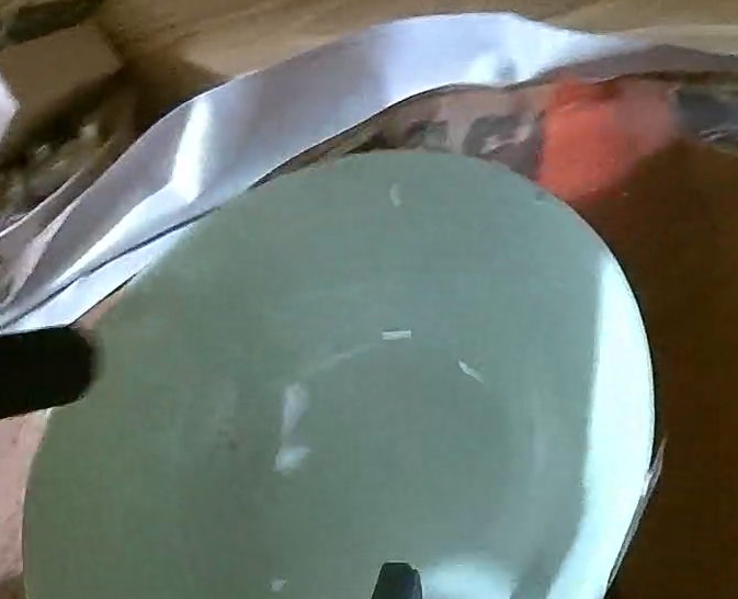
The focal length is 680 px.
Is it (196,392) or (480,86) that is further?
(480,86)

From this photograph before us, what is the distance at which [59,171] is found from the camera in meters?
0.304

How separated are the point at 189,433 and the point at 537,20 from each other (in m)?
0.210

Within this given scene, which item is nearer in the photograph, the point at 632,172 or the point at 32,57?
the point at 632,172

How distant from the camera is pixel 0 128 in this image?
11.14 inches

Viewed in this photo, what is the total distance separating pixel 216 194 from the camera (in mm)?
292

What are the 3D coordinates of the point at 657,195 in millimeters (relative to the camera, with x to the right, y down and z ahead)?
(98, -39, 220)

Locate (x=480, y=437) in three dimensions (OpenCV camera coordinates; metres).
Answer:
(0.026, 0.032, 0.155)

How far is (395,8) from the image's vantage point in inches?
11.06

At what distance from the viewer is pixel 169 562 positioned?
14.1 centimetres

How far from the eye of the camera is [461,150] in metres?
0.289

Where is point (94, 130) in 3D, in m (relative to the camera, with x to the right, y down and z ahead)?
(-0.136, -0.086, 0.308)

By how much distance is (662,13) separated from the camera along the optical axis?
236 mm

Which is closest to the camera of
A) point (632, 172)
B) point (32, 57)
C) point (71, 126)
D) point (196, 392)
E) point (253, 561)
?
point (253, 561)

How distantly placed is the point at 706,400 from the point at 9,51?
0.311 meters

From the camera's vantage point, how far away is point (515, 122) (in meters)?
0.288

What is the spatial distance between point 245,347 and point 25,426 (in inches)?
5.56

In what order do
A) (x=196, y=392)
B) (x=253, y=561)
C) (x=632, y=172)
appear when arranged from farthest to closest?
1. (x=632, y=172)
2. (x=196, y=392)
3. (x=253, y=561)

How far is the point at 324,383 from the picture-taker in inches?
7.02

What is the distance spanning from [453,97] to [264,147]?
0.280ft

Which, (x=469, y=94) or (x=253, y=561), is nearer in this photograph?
(x=253, y=561)

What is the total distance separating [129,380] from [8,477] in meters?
0.126

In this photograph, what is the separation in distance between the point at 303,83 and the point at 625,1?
0.448 feet
